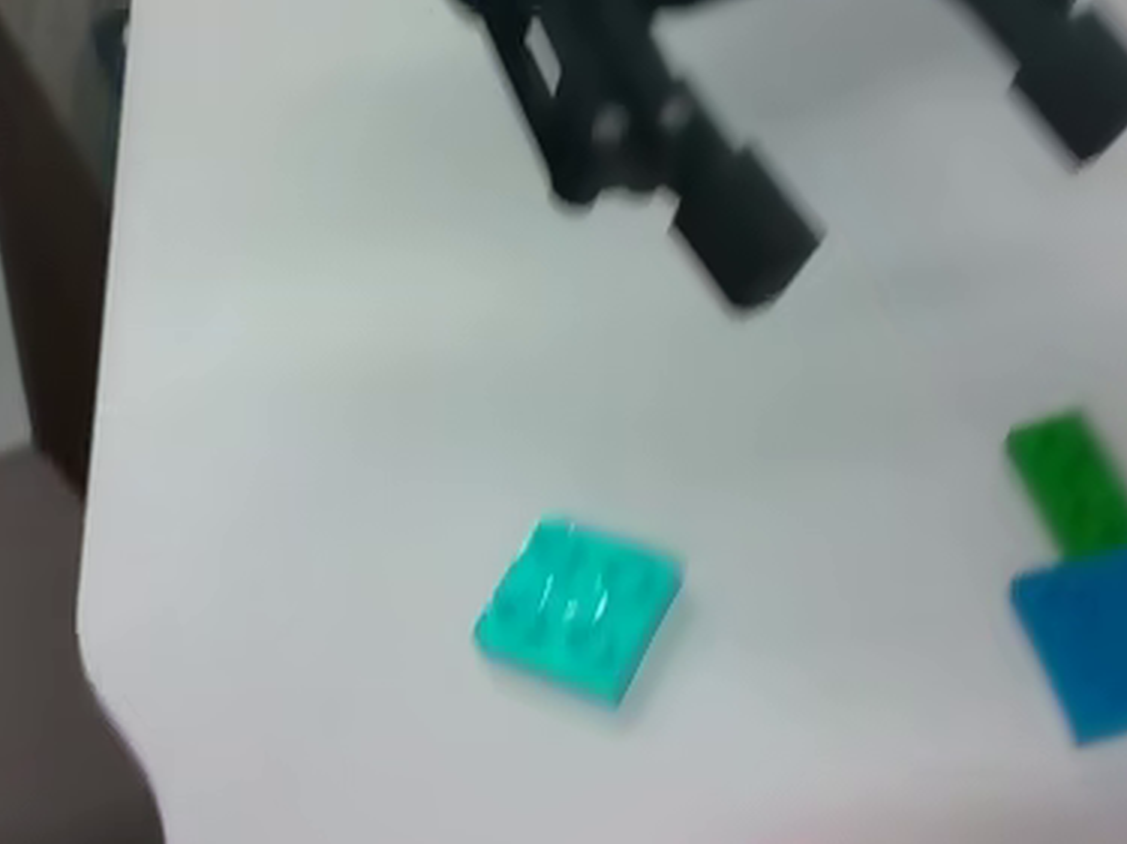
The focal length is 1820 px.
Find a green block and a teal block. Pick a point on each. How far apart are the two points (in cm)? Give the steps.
Green block: pixel (1083, 503), depth ≈ 33.9 cm
Teal block: pixel (575, 614), depth ≈ 35.1 cm
Difference across the image ≈ 9.6 cm
Depth difference = 35.1 − 33.9 = 1.2 cm
Straight-line distance = √(difference across the image² + depth difference²) = √(9.6² + 1.2²) = 9.7 cm
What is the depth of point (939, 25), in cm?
43.1
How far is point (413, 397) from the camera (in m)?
0.403
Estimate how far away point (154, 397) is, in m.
0.420
